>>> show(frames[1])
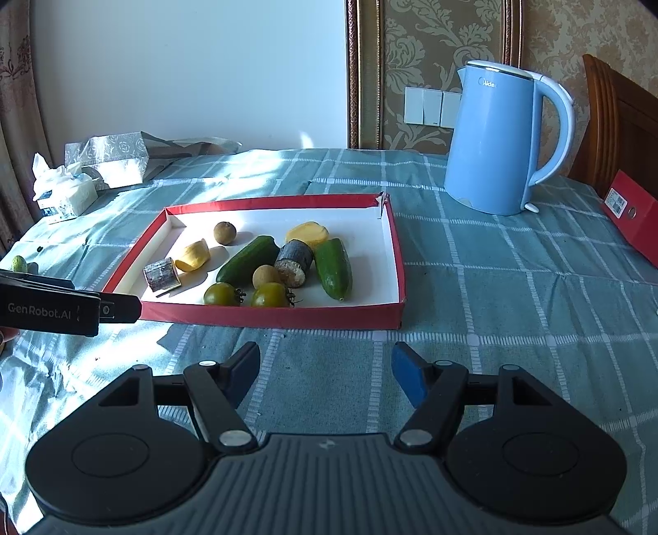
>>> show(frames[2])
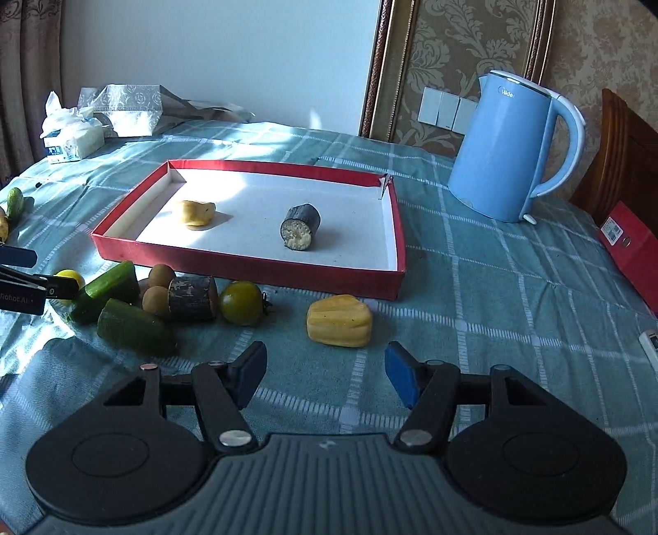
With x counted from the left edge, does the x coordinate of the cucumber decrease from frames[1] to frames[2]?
Yes.

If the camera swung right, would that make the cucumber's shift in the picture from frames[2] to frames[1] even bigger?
No.

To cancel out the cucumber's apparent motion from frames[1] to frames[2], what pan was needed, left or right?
Left.

